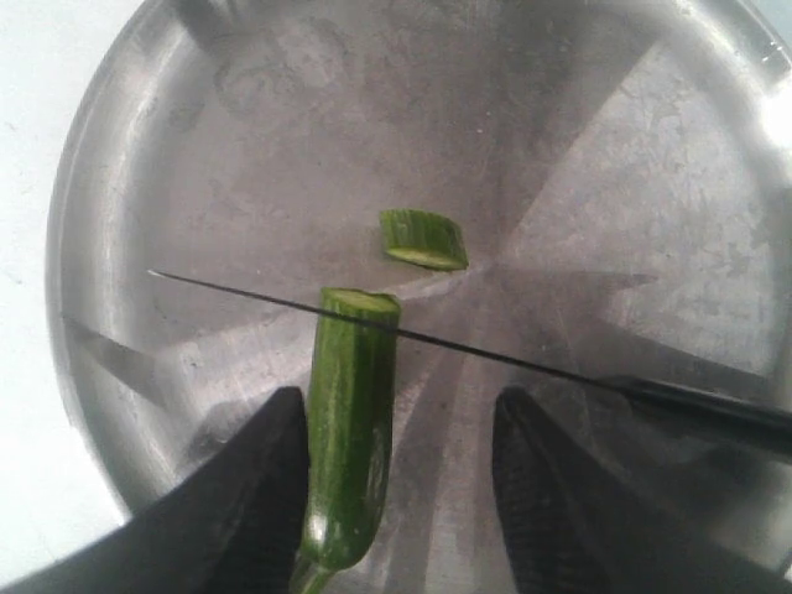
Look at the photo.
Does the dark green vegetable seen at column 349, row 433 lie closer than 2 centimetres to the tips of the claw? True or false? -> False
Measure the gap from the fingertips to the knife seen at column 495, row 357. -> Distance from the fingertips to the knife seen at column 495, row 357: 8.5 centimetres.
the move, not forward, that aims the claw at the plate seen at column 644, row 186? -> For a straight-on approach to the plate seen at column 644, row 186, shift the end effector 8.7 centimetres to the right and 2.3 centimetres up.
By how much should the gripper move forward to bring its tips level with the plate seen at column 644, row 186? -> In the gripper's forward direction, the gap from the tips to the plate seen at column 644, row 186 measures 11.2 centimetres.
